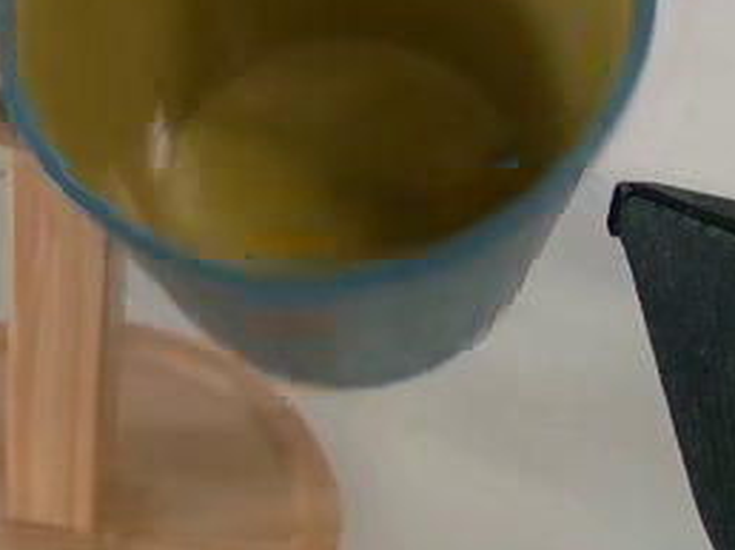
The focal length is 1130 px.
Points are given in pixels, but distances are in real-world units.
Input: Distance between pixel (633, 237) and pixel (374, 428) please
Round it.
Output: About 21 centimeters.
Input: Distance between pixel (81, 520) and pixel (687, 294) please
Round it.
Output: About 18 centimeters.
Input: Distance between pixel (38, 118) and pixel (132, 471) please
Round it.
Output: About 16 centimeters.
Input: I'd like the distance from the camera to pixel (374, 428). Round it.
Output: About 32 centimeters.
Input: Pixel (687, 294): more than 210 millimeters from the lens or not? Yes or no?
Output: No.
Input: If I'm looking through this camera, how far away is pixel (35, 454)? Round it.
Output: About 24 centimeters.
